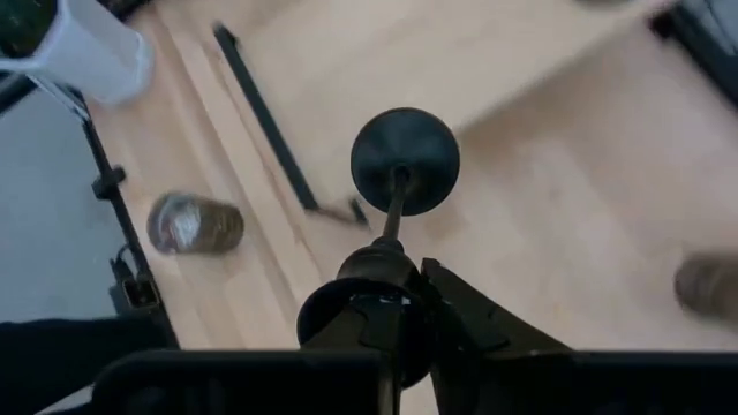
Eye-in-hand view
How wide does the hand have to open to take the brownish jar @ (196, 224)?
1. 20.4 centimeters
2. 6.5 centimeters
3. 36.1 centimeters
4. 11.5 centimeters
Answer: 2
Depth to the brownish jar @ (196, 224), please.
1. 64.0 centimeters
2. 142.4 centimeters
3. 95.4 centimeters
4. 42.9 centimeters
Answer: 4
